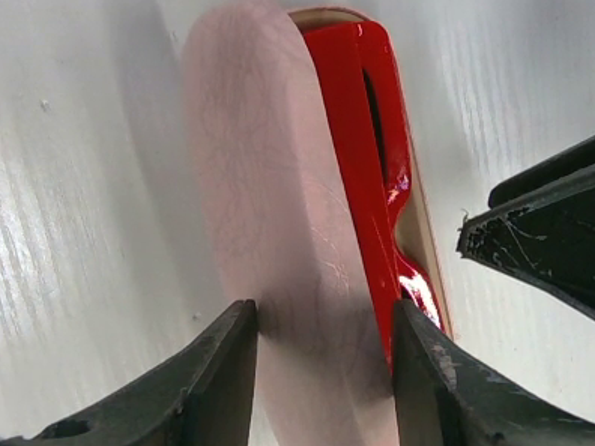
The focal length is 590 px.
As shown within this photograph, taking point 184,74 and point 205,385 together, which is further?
point 184,74

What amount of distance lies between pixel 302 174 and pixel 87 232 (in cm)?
9.1

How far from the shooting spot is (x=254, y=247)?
0.14 metres

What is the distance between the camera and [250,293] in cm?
15.2

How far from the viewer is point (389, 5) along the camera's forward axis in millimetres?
205

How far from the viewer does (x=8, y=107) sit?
0.17 metres

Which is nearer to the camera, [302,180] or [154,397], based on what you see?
[154,397]

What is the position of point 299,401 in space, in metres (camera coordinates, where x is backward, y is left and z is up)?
(-0.145, -0.001, -0.044)

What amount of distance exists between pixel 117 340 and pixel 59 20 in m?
0.10

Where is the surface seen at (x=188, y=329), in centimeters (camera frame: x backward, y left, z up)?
(-19.9, 3.6, -3.6)

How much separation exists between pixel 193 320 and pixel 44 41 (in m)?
0.10

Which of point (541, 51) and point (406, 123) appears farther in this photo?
point (541, 51)

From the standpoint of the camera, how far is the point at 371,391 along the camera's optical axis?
0.429 ft

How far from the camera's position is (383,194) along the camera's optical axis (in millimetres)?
177

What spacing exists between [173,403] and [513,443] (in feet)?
0.15

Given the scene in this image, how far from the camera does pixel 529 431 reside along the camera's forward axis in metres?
0.07

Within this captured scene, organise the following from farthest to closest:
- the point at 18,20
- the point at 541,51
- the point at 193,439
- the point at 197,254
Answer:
1. the point at 541,51
2. the point at 197,254
3. the point at 18,20
4. the point at 193,439

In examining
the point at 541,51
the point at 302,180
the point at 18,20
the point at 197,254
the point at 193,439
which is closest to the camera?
the point at 193,439

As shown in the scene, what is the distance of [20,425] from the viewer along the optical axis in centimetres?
18.6

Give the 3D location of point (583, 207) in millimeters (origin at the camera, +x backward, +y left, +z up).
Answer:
(-148, -74, 4)

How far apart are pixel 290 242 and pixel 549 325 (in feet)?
0.54

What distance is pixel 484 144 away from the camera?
225mm
